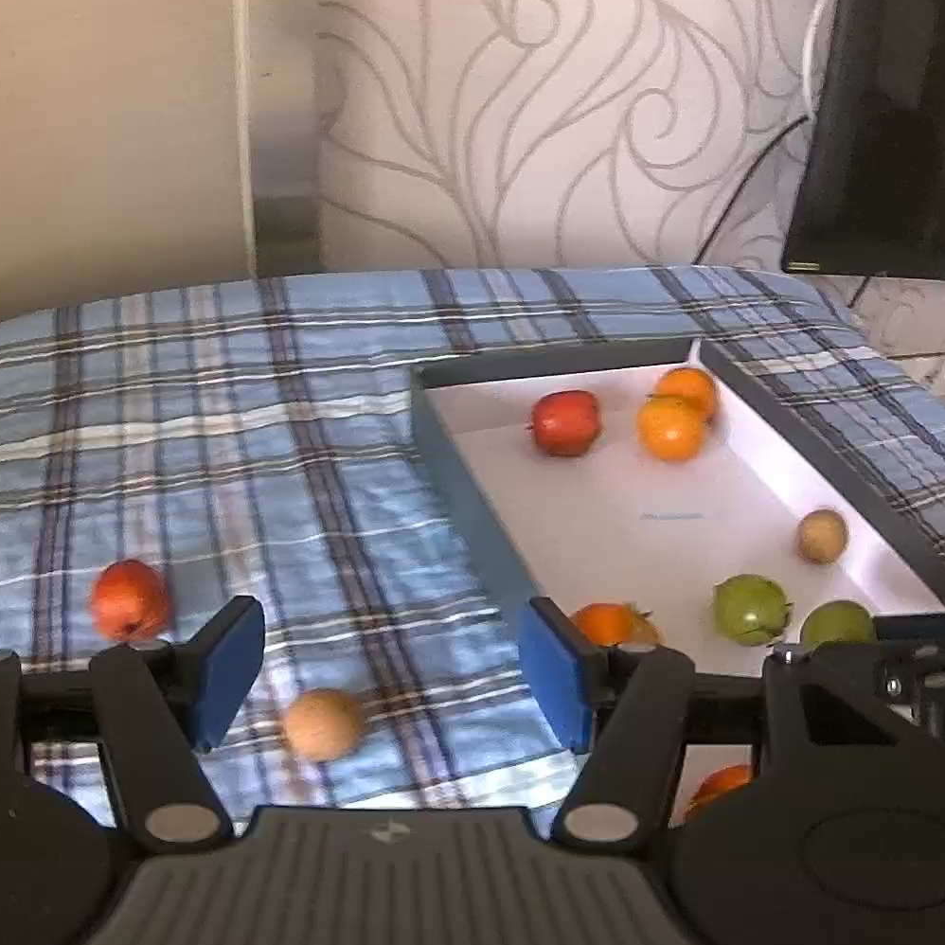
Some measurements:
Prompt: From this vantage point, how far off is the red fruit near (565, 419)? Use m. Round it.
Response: 0.32 m, roughly.

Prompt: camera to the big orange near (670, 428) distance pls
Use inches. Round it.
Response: The camera is 13 in from the big orange near (670, 428).

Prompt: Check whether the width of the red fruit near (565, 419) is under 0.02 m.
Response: No.

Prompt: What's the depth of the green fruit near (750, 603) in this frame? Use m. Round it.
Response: About 0.24 m.

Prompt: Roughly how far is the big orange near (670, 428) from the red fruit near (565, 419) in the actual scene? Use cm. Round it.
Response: I'd say 5 cm.

